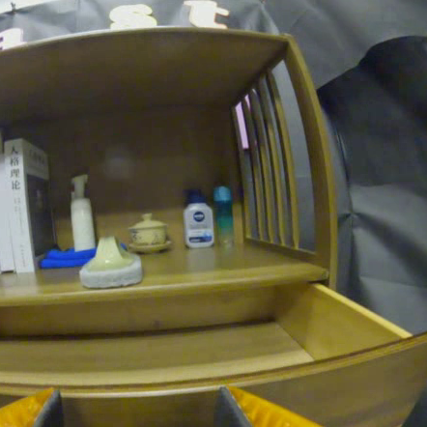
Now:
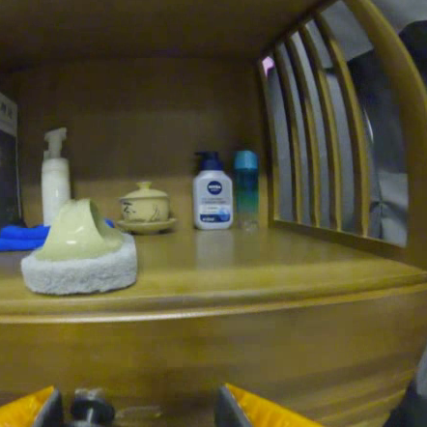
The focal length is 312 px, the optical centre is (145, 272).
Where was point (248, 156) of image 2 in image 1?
[223, 191]
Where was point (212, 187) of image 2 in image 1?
[197, 216]
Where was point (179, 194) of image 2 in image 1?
[173, 222]
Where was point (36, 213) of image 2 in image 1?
[67, 239]
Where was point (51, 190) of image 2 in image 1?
[79, 223]
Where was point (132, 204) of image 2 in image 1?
[139, 232]
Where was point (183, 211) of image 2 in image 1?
[176, 235]
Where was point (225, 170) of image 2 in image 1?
[207, 202]
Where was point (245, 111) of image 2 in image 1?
[222, 152]
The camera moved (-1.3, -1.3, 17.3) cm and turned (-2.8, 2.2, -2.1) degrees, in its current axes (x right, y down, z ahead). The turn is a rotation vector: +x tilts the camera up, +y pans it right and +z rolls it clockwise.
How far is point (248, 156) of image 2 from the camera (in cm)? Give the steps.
In image 1: (223, 191)
Lens distortion: too large to triangulate
Depth by eye: about 42.4 cm
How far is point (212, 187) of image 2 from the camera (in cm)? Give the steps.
In image 1: (197, 216)
Lens distortion: too large to triangulate
Depth by eye: about 44.9 cm
